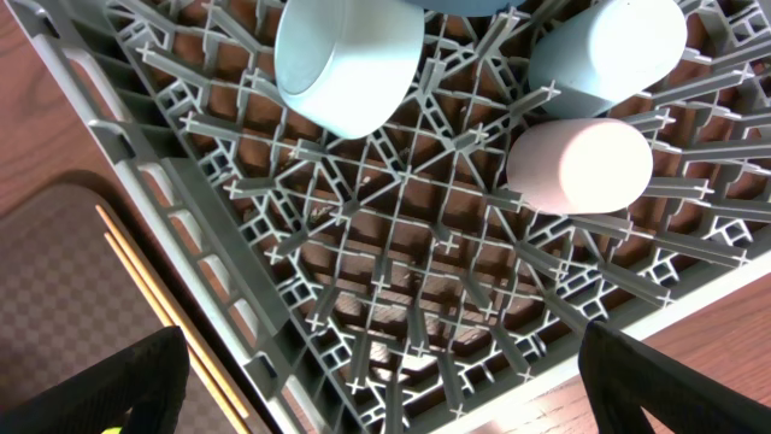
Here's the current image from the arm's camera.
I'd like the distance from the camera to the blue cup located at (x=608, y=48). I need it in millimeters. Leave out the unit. 233
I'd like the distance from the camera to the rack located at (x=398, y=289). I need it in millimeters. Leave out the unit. 356
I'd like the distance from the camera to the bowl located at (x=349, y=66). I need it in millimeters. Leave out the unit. 229
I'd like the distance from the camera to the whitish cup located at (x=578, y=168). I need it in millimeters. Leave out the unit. 239
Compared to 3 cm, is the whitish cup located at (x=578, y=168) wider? yes
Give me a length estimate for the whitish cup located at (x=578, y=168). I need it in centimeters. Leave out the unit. 10.1
